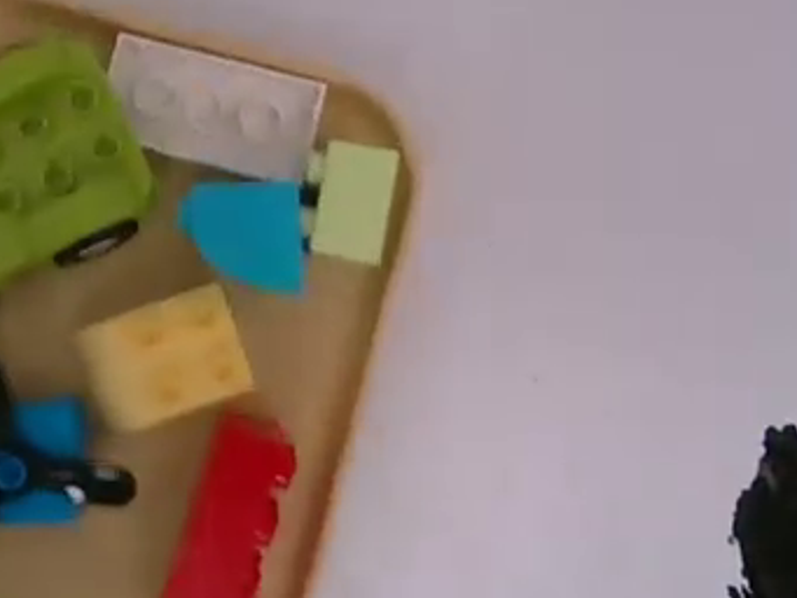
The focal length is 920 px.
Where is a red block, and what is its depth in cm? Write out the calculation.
Location: (253, 461)
Edges: (186, 534), (260, 557)
Span in the image = sqrt((260 - 186)**2 + (557 - 534)**2) = 77 px
Real span ~ 2.1 cm
Depth = focal length * real span / span in the image = 920 * 2.1 / 77 = 25.1 cm
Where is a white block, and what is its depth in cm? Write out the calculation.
Location: (244, 117)
Edges: (112, 85), (314, 136)
Span in the image = sqrt((314 - 112)**2 + (136 - 85)**2) = 208 px
Real span ~ 6.2 cm
Depth = focal length * real span / span in the image = 920 * 6.2 / 208 = 27.4 cm
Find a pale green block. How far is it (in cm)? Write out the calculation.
Location: (351, 223)
Edges: (346, 258), (364, 145)
Span in the image = sqrt((364 - 346)**2 + (258 - 145)**2) = 114 px
Real span ~ 3.2 cm
Depth = focal length * real span / span in the image = 920 * 3.2 / 114 = 25.8 cm
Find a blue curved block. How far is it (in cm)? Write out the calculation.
Location: (244, 227)
Edges: (190, 237), (302, 237)
Span in the image = 302 - 190 = 112 px
Real span ~ 3.1 cm
Depth = focal length * real span / span in the image = 920 * 3.1 / 112 = 25.5 cm
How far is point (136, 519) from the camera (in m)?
0.275
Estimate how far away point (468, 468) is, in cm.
27.8
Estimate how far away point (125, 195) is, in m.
0.254
